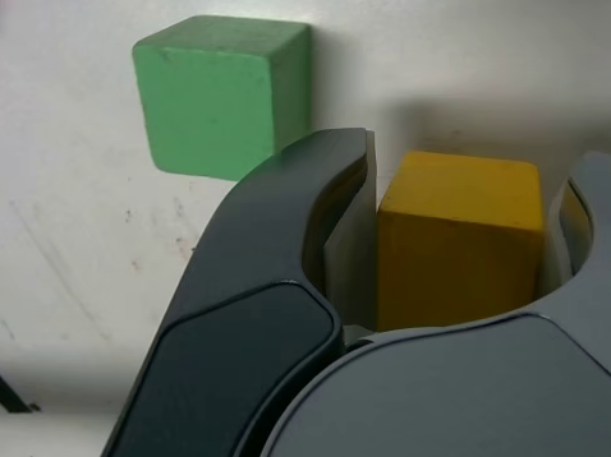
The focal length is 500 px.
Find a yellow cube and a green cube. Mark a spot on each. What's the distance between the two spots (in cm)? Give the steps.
Yellow cube: at (460, 227), depth ≈ 11.3 cm
Green cube: at (225, 82), depth ≈ 13.4 cm
Difference in the image plane ≈ 7.0 cm
Depth difference = 13.4 − 11.3 = 2.1 cm
Total distance = √(difference in the image plane² + depth difference²) = √(7.0² + 2.1²) = 7.3 cm
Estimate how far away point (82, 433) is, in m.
0.33
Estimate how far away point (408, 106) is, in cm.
17.3
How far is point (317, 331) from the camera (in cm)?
6.9
